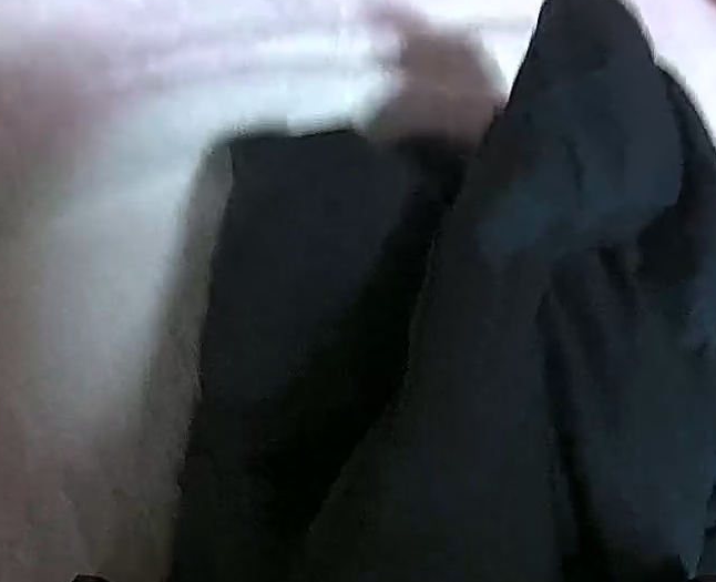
the point at <318, 152> depth value = 14 centimeters.
which farther the point at <92, 373> or the point at <78, 41> = The point at <78, 41>.
Euclidean distance the point at <318, 152> to the point at <92, 373> = 6 centimeters.
lens-to-point at <136, 68> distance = 17 centimeters.
the point at <90, 22> z-depth = 17 centimeters.
